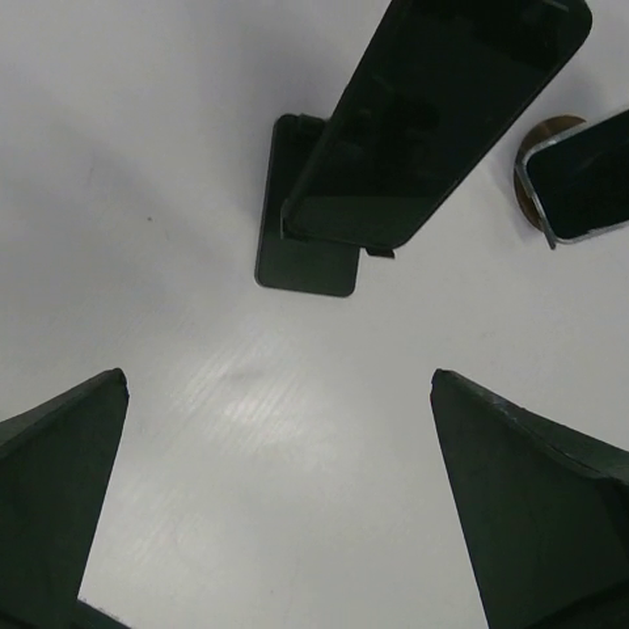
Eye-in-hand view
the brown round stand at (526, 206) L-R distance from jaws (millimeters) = 188 to the right
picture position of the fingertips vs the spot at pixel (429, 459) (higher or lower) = higher
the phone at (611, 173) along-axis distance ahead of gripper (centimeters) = 21
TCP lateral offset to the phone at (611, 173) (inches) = 9 to the right
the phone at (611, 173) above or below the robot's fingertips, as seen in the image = above
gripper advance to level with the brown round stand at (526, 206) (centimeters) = 24
